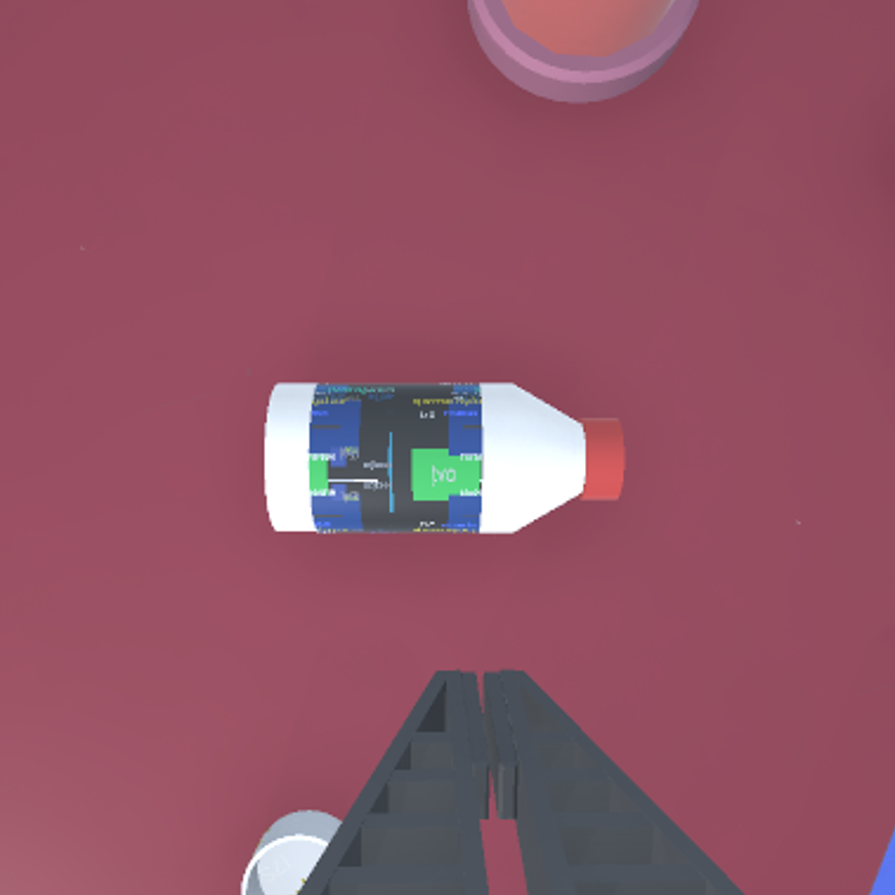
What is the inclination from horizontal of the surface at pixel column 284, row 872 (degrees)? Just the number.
0
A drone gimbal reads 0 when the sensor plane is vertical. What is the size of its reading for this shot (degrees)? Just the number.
88
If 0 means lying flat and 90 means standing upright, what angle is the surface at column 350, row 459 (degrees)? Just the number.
2
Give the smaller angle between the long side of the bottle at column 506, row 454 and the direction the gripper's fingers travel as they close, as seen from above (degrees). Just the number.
0
